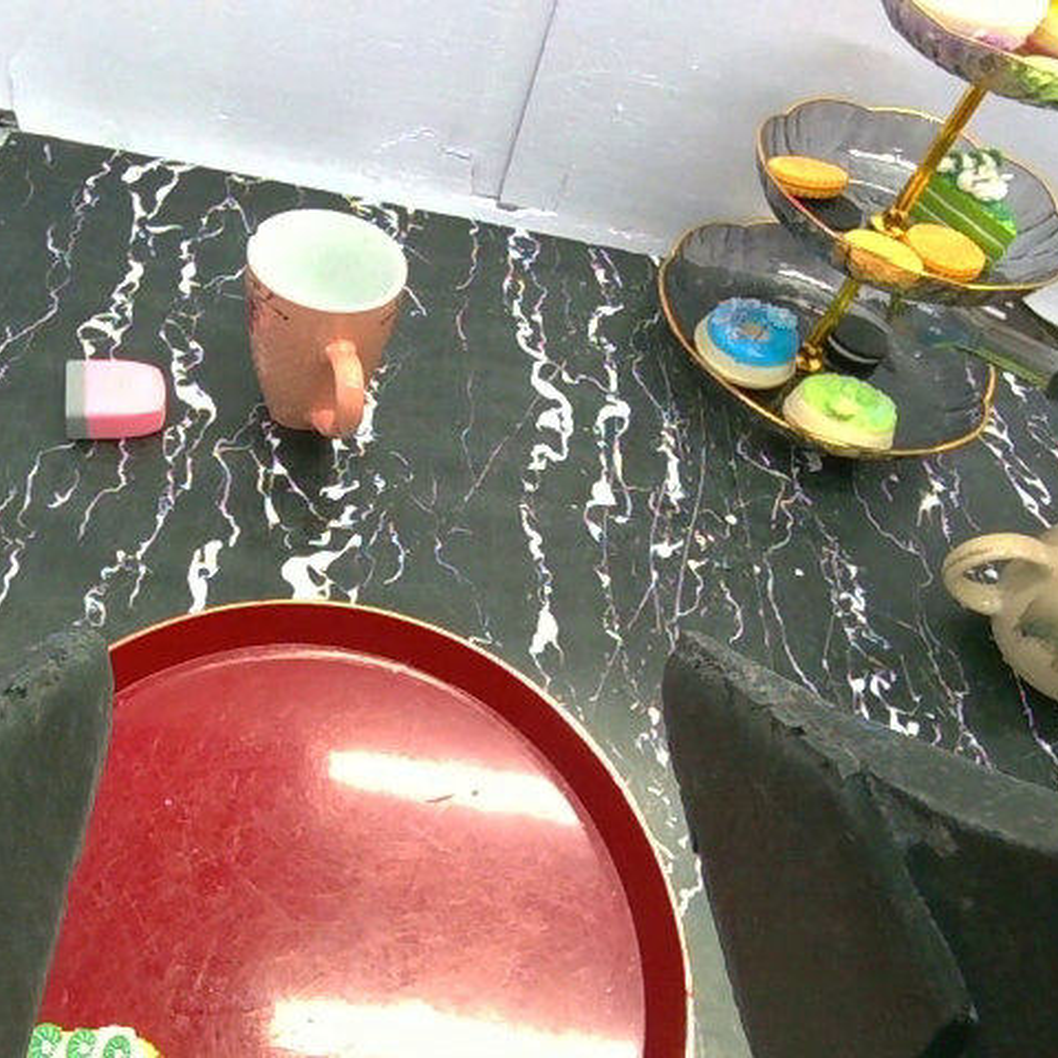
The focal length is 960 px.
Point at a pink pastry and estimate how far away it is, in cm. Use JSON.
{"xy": [115, 400], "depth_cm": 51.1}
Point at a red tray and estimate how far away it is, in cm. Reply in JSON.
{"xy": [585, 772], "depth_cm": 43.2}
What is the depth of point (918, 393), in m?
0.67
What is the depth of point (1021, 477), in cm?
64.0
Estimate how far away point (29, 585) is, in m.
0.46
